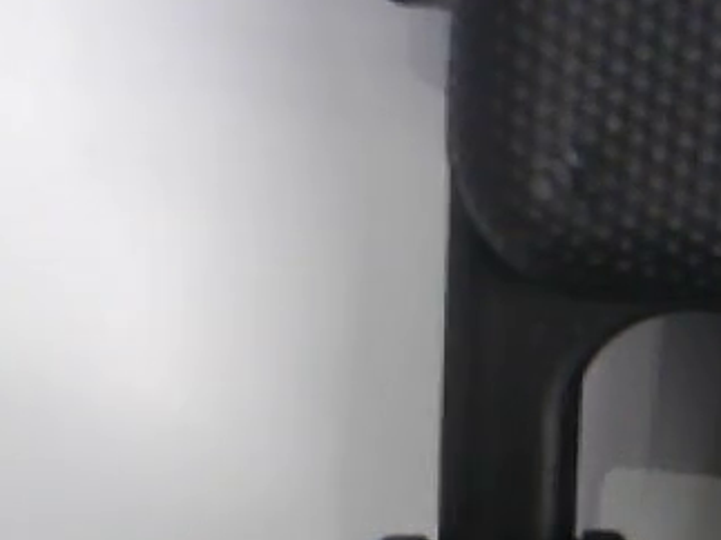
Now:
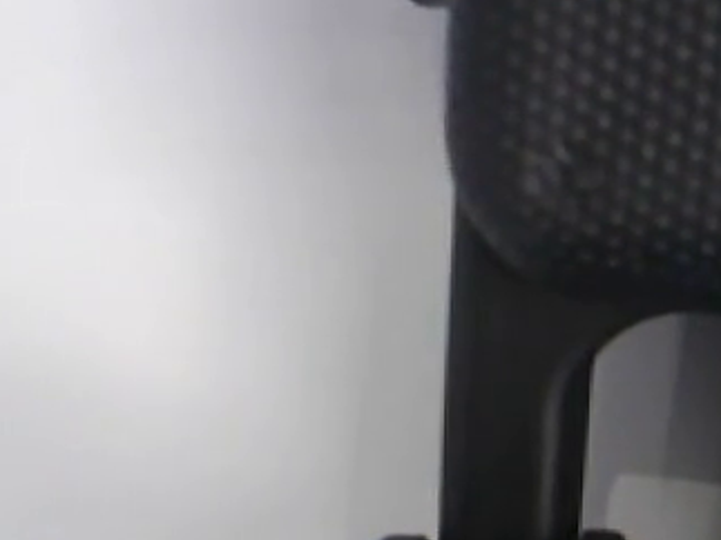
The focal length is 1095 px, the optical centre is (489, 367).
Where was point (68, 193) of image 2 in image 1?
out of view
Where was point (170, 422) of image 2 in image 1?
out of view
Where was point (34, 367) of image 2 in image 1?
out of view
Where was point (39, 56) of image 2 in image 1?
out of view
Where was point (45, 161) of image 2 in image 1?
out of view
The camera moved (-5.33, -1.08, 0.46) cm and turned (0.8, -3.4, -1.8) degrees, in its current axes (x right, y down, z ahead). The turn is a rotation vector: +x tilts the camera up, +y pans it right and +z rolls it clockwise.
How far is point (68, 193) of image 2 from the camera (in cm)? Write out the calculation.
Same point in image 1: out of view, so can't triangulate
Estimated depth ~ 16.7 cm
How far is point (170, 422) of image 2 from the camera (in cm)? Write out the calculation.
Same point in image 1: out of view, so can't triangulate
Estimated depth ~ 17.0 cm
